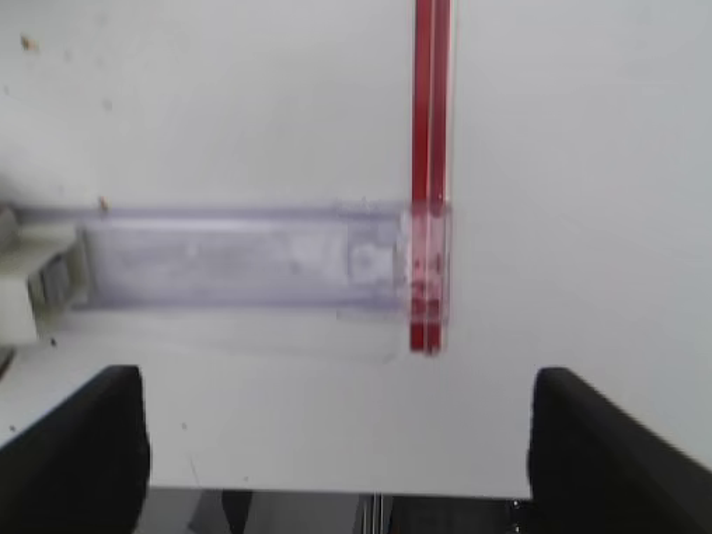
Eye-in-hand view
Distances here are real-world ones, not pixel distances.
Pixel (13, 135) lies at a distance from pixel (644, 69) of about 19.3 cm.
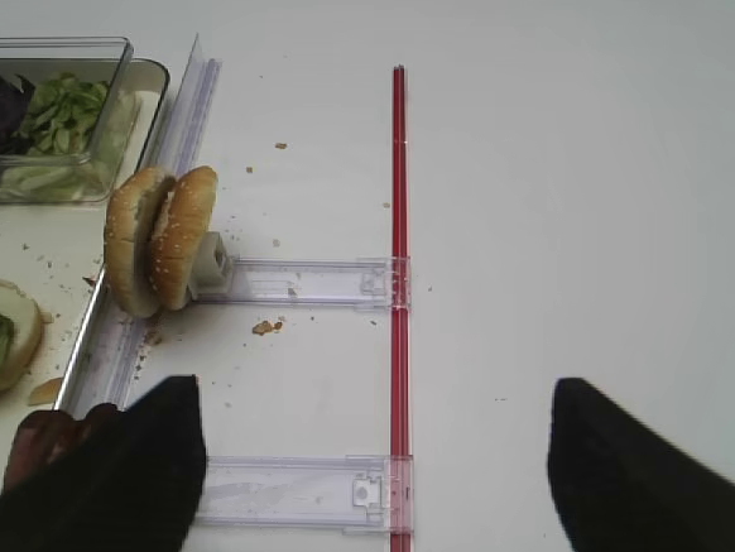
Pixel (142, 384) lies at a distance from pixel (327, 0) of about 42.2 cm.
